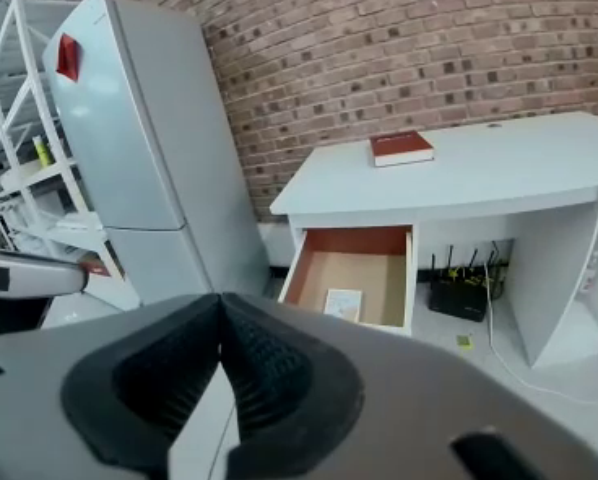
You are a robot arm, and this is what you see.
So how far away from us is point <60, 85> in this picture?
533 mm.
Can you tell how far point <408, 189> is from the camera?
582 mm.
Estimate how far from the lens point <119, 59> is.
463 mm.
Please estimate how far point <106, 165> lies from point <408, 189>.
980 mm.
